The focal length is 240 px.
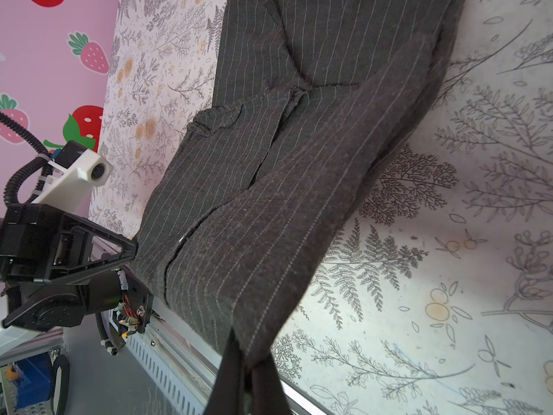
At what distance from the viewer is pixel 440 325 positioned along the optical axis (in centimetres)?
18.0

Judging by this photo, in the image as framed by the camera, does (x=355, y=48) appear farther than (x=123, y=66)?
No

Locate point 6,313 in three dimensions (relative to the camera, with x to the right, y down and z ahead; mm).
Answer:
(-328, 121, 254)

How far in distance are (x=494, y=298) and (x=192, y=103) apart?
0.380 metres

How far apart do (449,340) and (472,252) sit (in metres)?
0.058

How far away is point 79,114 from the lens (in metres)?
0.549

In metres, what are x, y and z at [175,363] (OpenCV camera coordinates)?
(-0.144, 0.205, 0.324)

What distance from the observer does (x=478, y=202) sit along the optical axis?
173 millimetres

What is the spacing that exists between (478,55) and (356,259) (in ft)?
0.520

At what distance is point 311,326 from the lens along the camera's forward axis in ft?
0.751

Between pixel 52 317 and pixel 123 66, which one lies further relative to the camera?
pixel 123 66

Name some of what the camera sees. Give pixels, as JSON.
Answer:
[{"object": "cloth", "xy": [280, 180]}]

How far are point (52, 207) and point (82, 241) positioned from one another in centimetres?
3.8

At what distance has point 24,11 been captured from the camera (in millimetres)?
440

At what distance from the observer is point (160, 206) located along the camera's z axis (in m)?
0.285

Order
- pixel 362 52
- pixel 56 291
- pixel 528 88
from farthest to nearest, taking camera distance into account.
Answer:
pixel 56 291 → pixel 362 52 → pixel 528 88

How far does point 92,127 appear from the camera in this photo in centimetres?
57.5

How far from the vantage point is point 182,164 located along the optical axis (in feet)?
1.014
